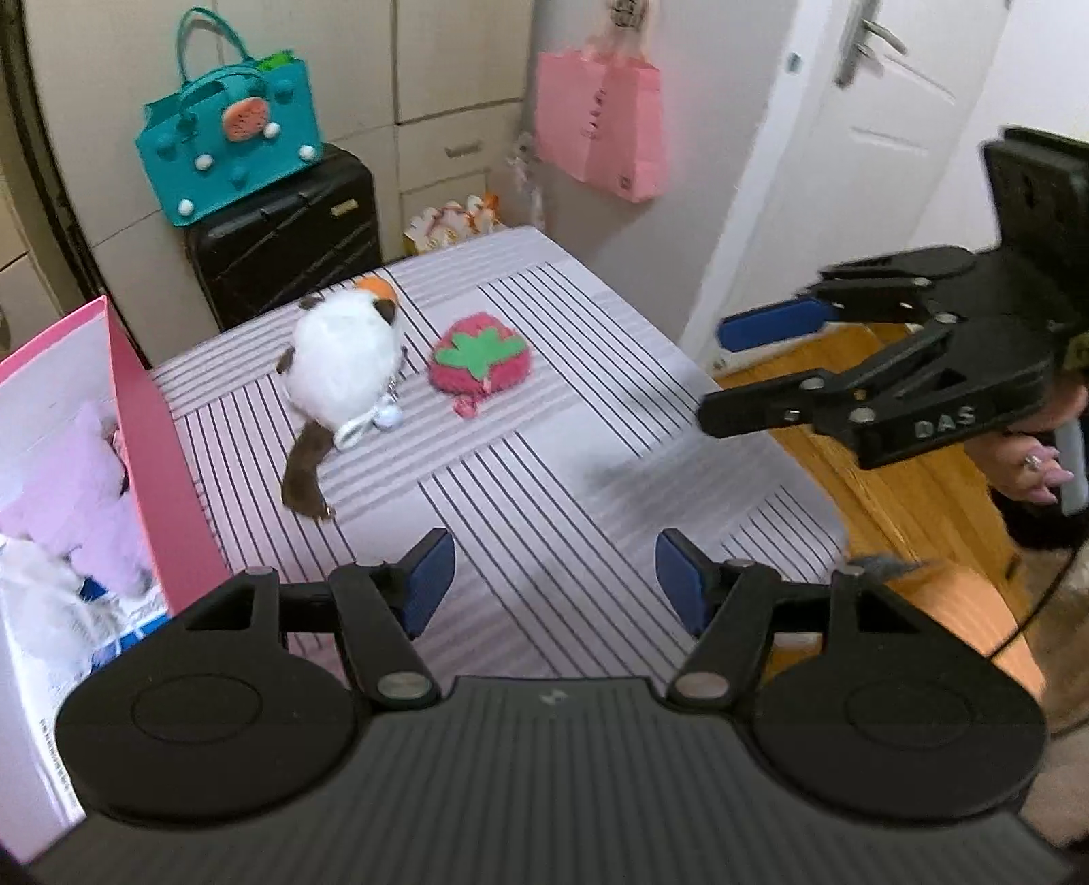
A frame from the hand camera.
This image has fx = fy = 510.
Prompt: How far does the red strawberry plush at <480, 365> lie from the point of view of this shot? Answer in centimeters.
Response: I'd say 31.9 centimeters.

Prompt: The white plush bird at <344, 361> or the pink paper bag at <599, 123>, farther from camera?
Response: Looks like the pink paper bag.

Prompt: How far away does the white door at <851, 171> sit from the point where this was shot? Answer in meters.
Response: 0.862 meters or so.

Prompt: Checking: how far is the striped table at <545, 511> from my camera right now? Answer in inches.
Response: The striped table at <545, 511> sits about 11.7 inches away.

